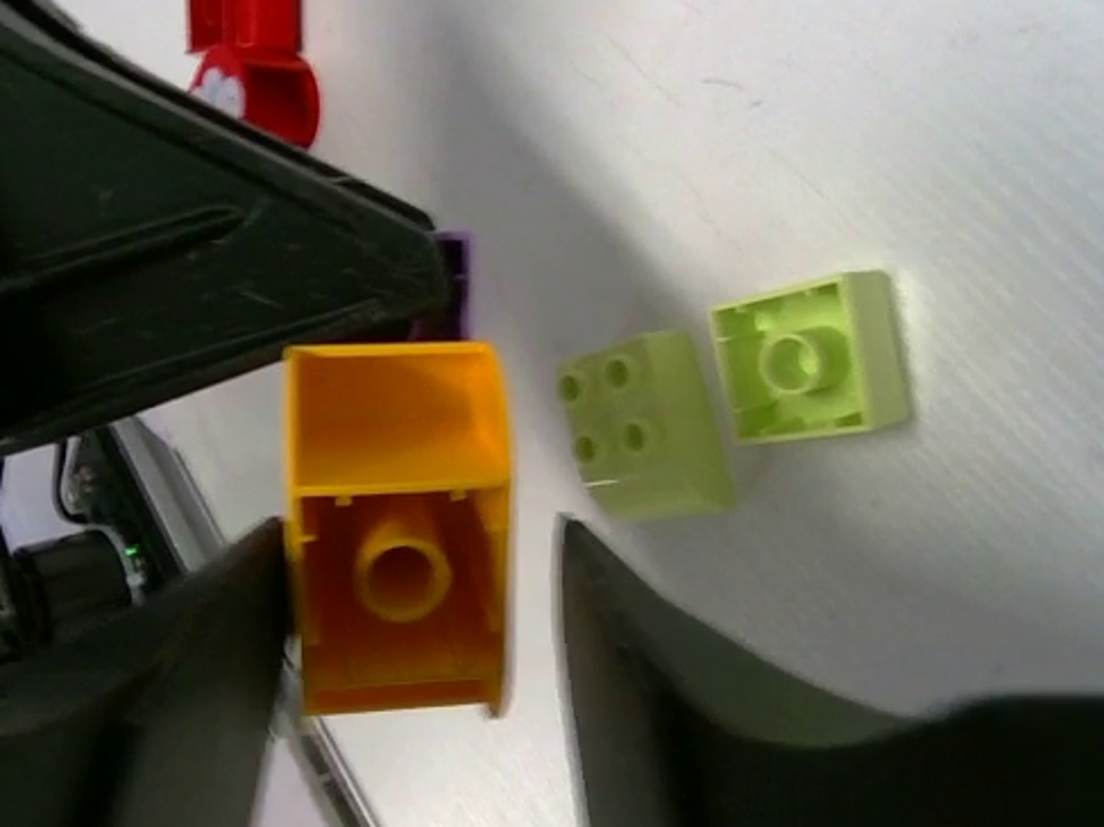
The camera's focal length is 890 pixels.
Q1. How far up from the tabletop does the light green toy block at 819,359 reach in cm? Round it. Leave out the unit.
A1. 2

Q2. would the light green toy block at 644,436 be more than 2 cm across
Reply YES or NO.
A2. YES

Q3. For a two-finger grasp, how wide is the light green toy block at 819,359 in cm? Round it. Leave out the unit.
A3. 4

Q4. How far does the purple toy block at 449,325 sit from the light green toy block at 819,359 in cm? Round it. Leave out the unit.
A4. 8

